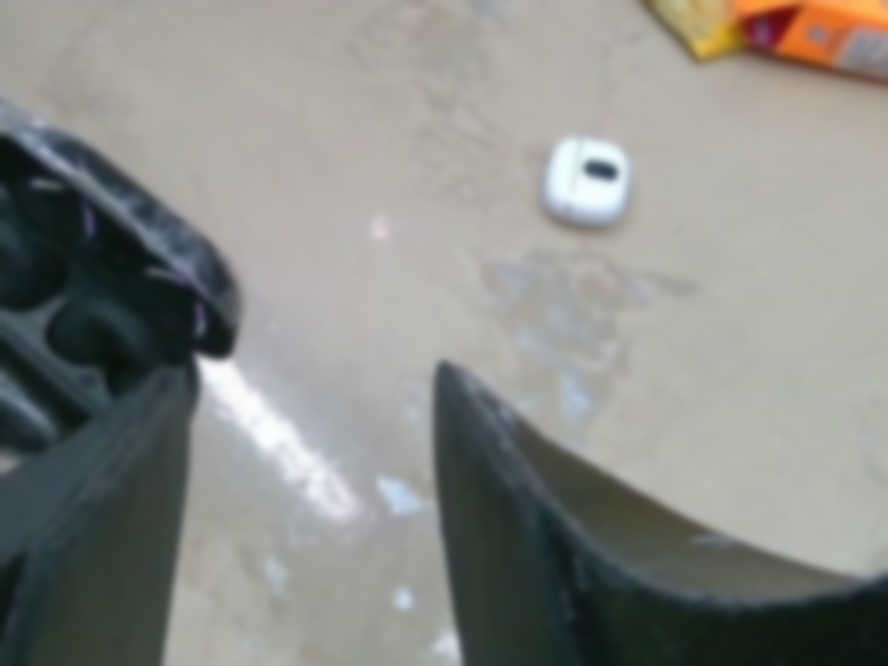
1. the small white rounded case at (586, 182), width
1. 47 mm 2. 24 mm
1
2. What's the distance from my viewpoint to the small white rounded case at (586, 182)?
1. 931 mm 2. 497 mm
2
